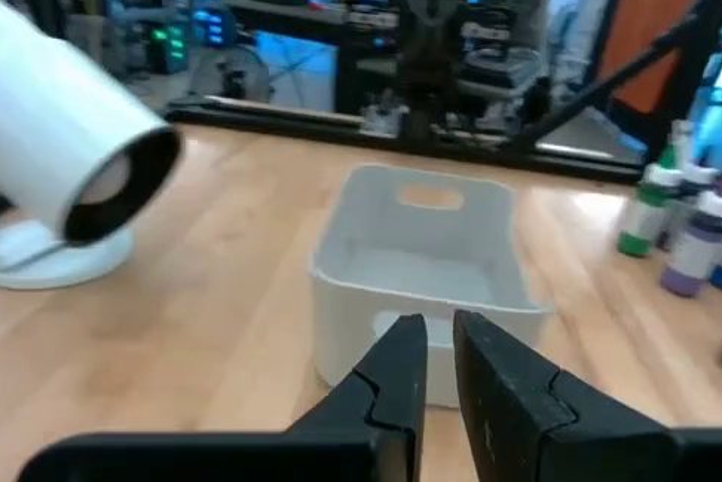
Would you need to slide right to line up with the white cylinder? Reply YES or NO.
Answer:
NO.
The stand near column 23, row 259: how far in front of the fingers, along the direction the hand points?
Answer:
22.5 centimeters.
how much further does the gripper need to advance to be level with the white cylinder
Answer:
20.1 centimeters.
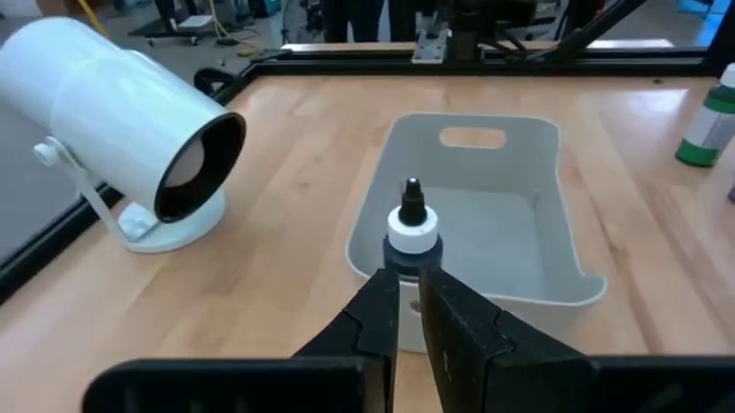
Would you need to slide right to line up with the blue-tipped bottle near column 411, row 241? Reply YES or NO.
Answer:
YES.
The blue-tipped bottle near column 411, row 241: how far in front of the fingers, along the direction the hand points?
Answer:
8.4 centimeters.
how much further does the gripper need to advance to be level with the green-tipped bottle near column 710, row 132
Answer:
26.7 centimeters.
